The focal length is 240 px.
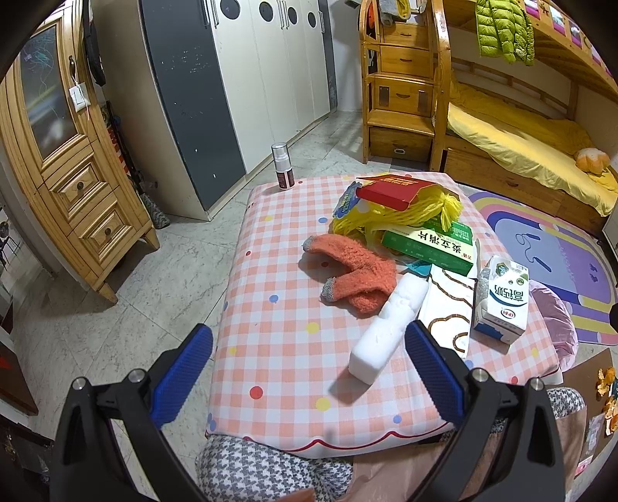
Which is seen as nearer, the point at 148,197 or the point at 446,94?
the point at 446,94

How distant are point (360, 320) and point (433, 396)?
0.197m

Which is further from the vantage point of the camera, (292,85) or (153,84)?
(292,85)

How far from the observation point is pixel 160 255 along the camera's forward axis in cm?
105.1

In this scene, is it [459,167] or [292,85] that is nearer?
[459,167]

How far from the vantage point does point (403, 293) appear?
0.208 metres

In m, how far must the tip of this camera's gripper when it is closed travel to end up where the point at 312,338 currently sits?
0.142

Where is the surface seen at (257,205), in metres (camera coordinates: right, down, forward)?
(-0.101, -0.112, 0.461)

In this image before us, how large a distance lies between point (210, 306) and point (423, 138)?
1461 mm

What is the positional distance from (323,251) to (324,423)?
0.198 meters

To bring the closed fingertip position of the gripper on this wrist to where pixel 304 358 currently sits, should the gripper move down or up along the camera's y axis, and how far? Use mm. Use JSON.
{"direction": "down", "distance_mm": 73}

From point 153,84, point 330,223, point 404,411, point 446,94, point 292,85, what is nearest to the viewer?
point 404,411

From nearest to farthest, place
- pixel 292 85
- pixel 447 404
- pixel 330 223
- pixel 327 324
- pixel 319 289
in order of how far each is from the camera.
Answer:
pixel 447 404, pixel 327 324, pixel 319 289, pixel 330 223, pixel 292 85

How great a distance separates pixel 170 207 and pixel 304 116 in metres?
1.345

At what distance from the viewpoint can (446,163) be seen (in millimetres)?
1154

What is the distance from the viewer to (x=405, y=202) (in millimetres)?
242

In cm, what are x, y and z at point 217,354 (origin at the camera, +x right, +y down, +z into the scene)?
(-11.6, 11.9, 27.2)

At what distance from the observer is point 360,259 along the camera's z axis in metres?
0.282

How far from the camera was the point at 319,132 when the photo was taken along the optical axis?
6.251 ft

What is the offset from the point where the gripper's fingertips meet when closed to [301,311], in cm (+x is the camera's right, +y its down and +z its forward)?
(-0.8, 2.7, 15.7)

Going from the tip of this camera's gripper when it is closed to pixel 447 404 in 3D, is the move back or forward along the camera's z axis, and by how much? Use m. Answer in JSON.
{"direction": "back", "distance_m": 0.069}

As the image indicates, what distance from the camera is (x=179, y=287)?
90.3cm

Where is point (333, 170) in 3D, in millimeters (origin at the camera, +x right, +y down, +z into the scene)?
(158, -560, 1385)

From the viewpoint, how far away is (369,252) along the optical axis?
0.956ft

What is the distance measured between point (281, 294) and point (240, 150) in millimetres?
1175

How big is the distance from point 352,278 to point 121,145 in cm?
138.4

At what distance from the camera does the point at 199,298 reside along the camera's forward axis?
85.4cm
